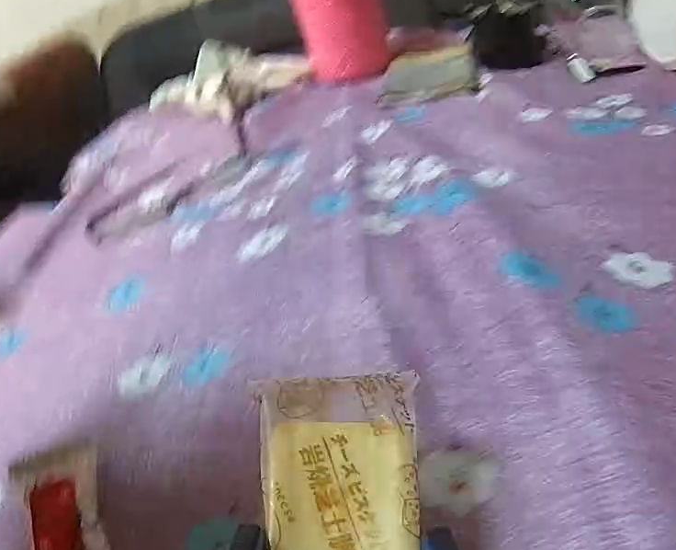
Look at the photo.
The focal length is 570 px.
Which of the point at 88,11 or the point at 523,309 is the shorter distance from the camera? the point at 523,309
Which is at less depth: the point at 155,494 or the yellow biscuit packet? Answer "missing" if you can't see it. the yellow biscuit packet
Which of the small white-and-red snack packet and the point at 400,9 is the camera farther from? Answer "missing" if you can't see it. the point at 400,9
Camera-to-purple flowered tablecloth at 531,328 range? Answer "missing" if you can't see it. about 18.8 centimeters
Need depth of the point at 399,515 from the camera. about 11.2 centimeters
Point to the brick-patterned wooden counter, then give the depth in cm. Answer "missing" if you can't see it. missing
